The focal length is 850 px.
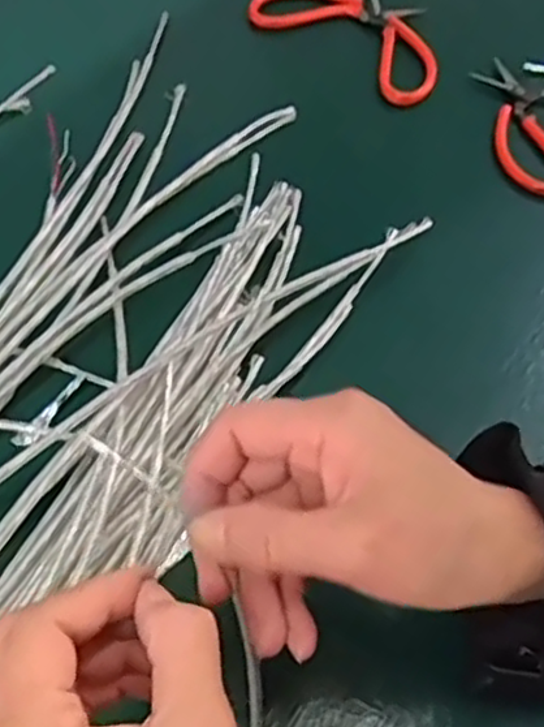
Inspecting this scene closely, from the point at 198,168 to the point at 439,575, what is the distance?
30.1 cm

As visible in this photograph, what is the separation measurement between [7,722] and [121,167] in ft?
1.118

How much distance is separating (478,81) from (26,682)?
1.491ft

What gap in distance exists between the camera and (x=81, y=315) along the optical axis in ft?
1.409

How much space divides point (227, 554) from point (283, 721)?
0.105 meters

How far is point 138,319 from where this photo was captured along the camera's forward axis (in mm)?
428

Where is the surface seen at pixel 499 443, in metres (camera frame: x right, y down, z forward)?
(0.089, 0.032, 0.329)

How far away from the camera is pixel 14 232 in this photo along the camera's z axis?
478 mm

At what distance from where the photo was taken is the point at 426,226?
455mm

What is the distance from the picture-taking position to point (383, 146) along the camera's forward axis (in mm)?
524

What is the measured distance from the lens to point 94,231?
0.480 metres

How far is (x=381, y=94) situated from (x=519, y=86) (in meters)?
0.087

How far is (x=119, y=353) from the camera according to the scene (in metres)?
0.420

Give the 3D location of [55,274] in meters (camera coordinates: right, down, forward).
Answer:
(-0.110, -0.045, 0.447)

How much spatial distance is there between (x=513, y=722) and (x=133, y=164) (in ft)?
1.153

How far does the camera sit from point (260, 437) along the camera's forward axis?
11.27 inches

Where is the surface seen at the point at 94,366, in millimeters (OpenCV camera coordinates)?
(-86, 3, 423)

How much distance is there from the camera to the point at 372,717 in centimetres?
34.1
